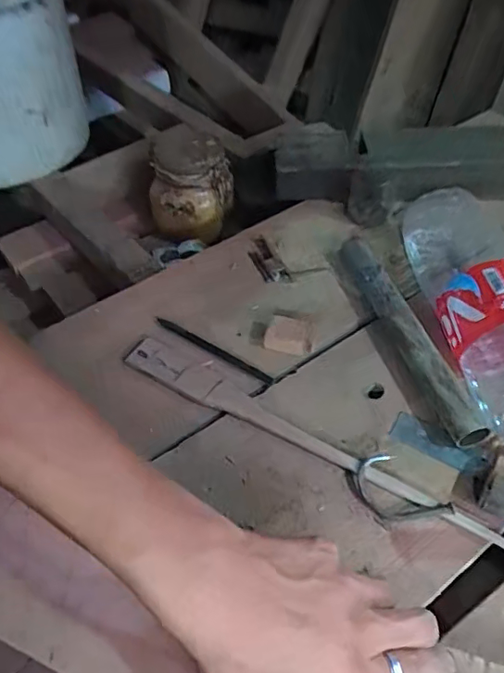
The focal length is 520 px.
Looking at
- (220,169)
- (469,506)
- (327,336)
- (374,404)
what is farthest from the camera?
(220,169)

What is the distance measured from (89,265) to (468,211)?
1.665ft

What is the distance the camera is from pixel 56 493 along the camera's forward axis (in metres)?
0.250

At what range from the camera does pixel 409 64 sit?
891 mm

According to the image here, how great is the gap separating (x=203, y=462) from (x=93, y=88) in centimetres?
98.9

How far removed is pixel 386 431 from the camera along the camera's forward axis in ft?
1.490

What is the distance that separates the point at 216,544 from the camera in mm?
265

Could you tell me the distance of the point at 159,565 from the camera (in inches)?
9.88

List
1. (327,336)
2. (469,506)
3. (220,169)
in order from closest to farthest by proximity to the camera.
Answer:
(469,506) < (327,336) < (220,169)

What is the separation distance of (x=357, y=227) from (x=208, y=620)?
0.491m

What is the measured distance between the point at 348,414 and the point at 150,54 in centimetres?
122.0

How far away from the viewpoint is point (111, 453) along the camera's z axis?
0.854 ft

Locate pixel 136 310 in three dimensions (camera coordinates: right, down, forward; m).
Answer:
(-0.123, -0.028, 0.557)

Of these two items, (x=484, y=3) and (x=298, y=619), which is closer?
(x=298, y=619)

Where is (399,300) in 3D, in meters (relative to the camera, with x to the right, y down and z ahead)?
(0.147, -0.035, 0.519)

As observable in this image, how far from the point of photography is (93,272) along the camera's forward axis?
76.4 cm

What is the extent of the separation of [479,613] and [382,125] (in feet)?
2.758

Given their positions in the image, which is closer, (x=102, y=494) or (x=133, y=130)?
(x=102, y=494)

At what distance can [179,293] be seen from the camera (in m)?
0.562

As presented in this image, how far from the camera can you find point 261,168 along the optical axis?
0.803 metres

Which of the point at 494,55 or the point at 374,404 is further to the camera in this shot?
the point at 494,55

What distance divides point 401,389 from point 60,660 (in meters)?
0.335

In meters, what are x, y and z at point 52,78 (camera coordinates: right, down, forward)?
(-0.276, -0.357, 0.723)
